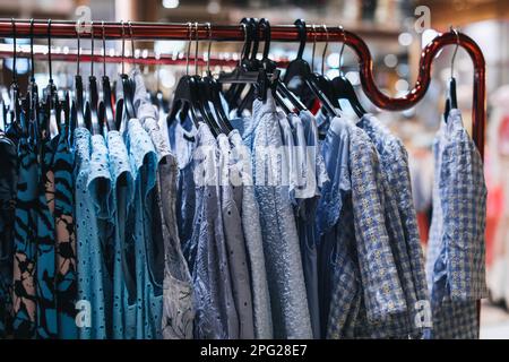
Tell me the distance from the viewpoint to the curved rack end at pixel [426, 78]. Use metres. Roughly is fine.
2.35
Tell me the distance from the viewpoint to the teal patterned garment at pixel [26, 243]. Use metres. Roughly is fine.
2.00
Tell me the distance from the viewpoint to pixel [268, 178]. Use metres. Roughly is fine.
2.10
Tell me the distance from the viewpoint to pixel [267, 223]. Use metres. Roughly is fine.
2.09
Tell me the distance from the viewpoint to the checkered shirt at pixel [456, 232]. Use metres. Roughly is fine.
2.28
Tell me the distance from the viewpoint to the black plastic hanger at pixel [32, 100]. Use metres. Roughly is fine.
2.08
